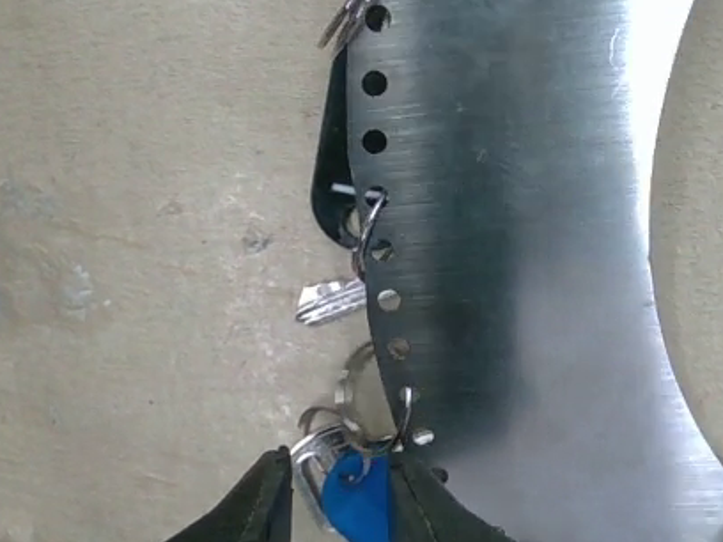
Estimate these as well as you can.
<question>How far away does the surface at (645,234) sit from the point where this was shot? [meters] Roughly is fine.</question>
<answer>The surface at (645,234) sits about 0.15 m away.</answer>
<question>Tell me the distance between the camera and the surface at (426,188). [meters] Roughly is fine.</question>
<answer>Roughly 0.15 m from the viewpoint.</answer>
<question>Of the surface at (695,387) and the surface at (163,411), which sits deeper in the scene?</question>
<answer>It would be the surface at (163,411).</answer>
